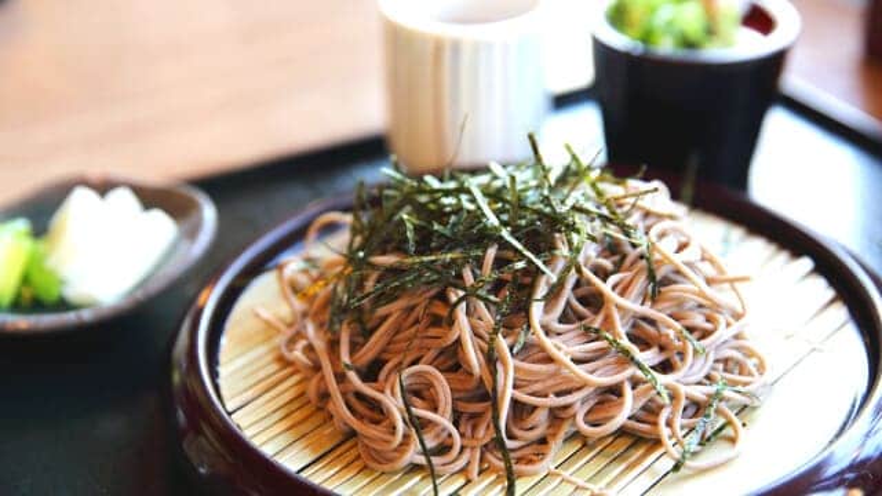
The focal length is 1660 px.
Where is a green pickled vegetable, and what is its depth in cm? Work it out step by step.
Pixel: (42, 277)
Endpoints: (35, 243), (50, 303)
Span in pixels = √((50 - 35)² + (303 - 243)²) = 62 px
Real span ≈ 2.4 cm
Distance from the camera = focal length · real span / span in pixels = 1660 · 2.4 / 62 = 64.3 cm
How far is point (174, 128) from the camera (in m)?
0.790
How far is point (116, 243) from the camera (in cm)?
64.4
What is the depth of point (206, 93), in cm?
82.8
